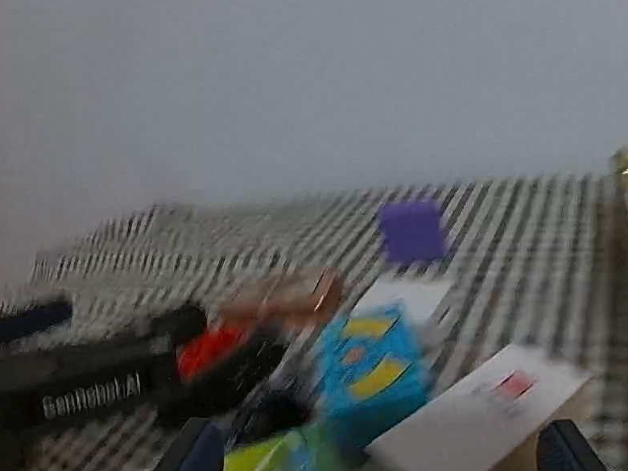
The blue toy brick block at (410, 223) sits 31.9 centimeters from the camera.
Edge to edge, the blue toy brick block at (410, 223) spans 3.9 centimeters.
